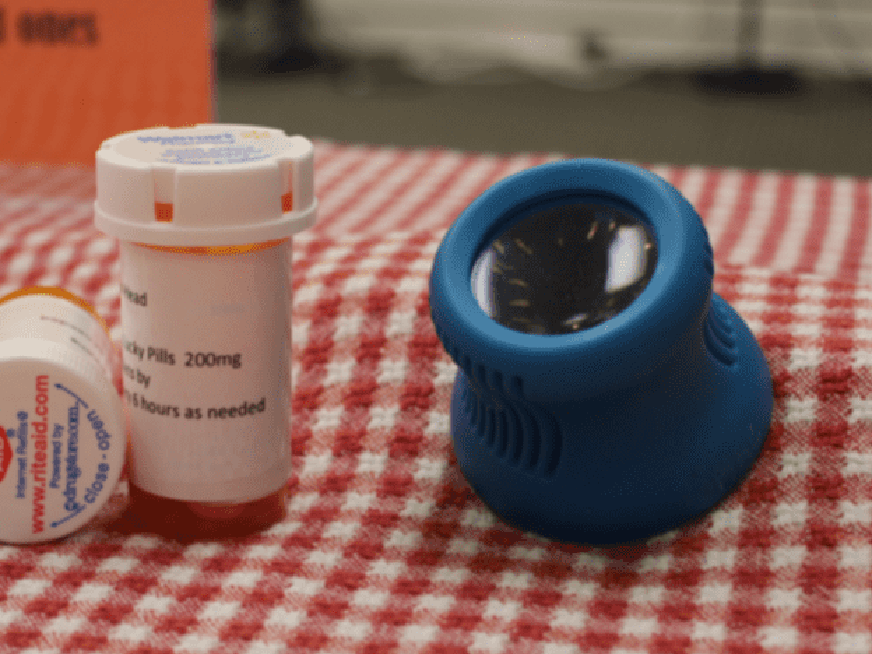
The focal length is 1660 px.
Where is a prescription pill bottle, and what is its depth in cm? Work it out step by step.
Pixel: (206, 317)
Edges: (203, 125), (210, 534)
Span in pixels = sqrt((210 - 203)^2 + (534 - 125)^2) = 409 px
Actual span: about 7.5 cm
Depth = focal length * actual span / span in pixels = 1660 * 7.5 / 409 = 30.4 cm
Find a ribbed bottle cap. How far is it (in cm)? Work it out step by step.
Pixel: (203, 185)
Edges: (98, 187), (312, 182)
Span in pixels = sqrt((312 - 98)^2 + (187 - 182)^2) = 214 px
Actual span: about 3.8 cm
Depth = focal length * actual span / span in pixels = 1660 * 3.8 / 214 = 29.5 cm
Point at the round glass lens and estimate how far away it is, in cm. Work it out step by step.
Pixel: (563, 269)
Edges: (474, 294), (656, 242)
Span in pixels = sqrt((656 - 474)^2 + (294 - 242)^2) = 189 px
Actual span: about 3.4 cm
Depth = focal length * actual span / span in pixels = 1660 * 3.4 / 189 = 29.9 cm
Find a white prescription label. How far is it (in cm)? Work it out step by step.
Pixel: (206, 372)
Edges: (200, 255), (215, 500)
Span in pixels = sqrt((215 - 200)^2 + (500 - 255)^2) = 245 px
Actual span: about 4.5 cm
Depth = focal length * actual span / span in pixels = 1660 * 4.5 / 245 = 30.5 cm
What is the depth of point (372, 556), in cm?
30.9
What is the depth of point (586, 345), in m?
0.278
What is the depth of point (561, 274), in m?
0.296
